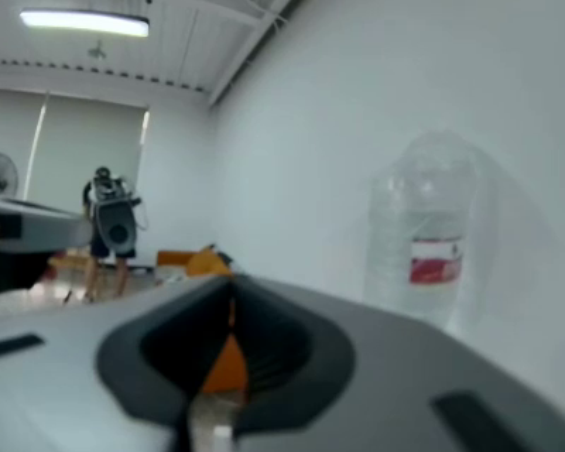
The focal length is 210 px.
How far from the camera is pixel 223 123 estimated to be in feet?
8.234

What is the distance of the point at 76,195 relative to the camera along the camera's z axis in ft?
6.779

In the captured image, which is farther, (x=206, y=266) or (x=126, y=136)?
(x=126, y=136)

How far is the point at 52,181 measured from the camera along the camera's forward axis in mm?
1837

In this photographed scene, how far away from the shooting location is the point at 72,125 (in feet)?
6.010

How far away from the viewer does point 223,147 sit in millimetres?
2457

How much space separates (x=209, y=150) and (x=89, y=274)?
88.31 inches

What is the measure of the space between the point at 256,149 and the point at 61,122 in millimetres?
2961

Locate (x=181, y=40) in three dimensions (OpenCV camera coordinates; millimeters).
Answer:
(-996, -1918, 1485)

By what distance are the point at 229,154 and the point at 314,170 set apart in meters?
1.484

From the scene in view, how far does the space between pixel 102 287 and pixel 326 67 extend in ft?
9.606

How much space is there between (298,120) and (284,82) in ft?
1.344

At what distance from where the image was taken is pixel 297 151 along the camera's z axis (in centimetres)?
122.8

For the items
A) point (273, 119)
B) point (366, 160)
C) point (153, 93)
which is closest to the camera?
point (366, 160)

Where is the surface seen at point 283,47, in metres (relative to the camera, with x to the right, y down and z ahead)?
(0.070, -1.370, 1.294)

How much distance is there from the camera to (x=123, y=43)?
1.318 metres

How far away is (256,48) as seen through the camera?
1.693m

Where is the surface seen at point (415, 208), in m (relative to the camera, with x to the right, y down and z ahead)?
(0.301, -0.027, 0.461)

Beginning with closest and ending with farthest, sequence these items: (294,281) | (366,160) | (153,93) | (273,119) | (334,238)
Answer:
(366,160)
(334,238)
(294,281)
(273,119)
(153,93)

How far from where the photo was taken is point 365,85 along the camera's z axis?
789 millimetres

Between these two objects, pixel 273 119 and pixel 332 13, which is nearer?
pixel 332 13

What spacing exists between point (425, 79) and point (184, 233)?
2.976m

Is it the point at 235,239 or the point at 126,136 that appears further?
the point at 126,136
